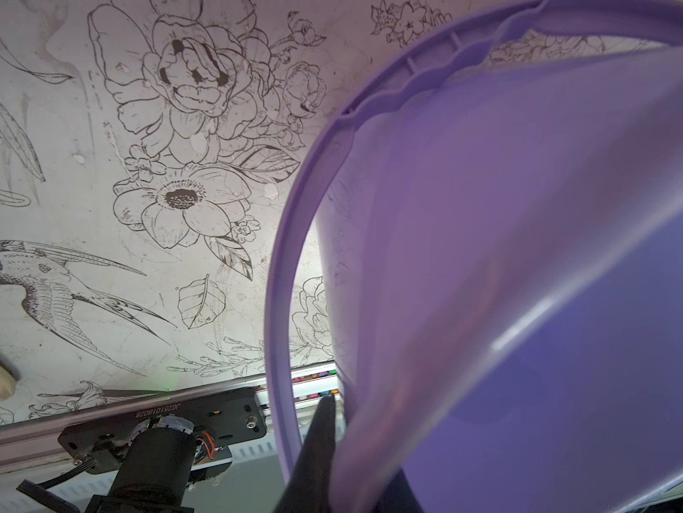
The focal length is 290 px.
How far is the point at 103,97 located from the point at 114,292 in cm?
14.7

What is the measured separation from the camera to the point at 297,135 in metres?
0.214

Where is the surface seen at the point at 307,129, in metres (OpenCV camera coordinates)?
(-0.024, -0.088, 0.212)

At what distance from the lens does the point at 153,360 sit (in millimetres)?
291

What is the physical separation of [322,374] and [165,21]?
12.27 inches

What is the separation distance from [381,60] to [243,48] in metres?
0.092

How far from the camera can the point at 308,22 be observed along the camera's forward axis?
0.606 ft

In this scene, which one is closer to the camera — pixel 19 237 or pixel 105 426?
pixel 19 237

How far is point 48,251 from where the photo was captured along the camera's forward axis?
0.232m

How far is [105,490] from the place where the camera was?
310mm

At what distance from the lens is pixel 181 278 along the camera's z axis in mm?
255

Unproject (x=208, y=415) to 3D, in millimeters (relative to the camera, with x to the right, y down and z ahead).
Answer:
(-144, 162, 319)

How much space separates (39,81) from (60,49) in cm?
2.5

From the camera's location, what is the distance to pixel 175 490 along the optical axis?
0.288 metres

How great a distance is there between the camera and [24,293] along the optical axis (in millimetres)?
245

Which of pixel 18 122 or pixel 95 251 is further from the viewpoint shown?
pixel 95 251

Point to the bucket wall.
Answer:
(529, 266)
